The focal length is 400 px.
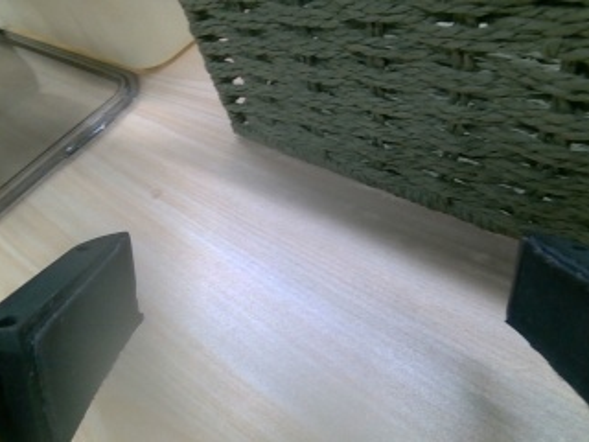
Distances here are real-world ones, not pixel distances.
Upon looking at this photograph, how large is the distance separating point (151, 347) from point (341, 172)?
107 millimetres

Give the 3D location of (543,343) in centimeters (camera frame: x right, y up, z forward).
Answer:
(5.2, -2.6, 8.5)

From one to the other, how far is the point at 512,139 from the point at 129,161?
19.0cm

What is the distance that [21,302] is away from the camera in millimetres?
63

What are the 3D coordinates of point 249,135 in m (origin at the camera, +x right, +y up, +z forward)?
(-0.024, 0.044, 0.206)

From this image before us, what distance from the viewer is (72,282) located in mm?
70

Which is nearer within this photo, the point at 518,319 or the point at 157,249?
the point at 518,319

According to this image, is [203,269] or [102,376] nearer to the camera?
[102,376]

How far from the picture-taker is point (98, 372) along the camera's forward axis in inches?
2.98

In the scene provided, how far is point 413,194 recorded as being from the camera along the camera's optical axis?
16.1 centimetres

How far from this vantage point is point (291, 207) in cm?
17.7

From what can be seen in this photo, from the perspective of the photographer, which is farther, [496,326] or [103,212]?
[103,212]

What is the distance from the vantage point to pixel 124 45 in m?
0.263

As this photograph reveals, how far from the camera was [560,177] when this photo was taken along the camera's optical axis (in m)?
0.117

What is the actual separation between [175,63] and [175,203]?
0.132m

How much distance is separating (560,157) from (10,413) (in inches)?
5.36

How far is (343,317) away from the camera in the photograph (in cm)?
14.3

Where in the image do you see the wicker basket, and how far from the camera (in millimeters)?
(466, 102), 117 millimeters
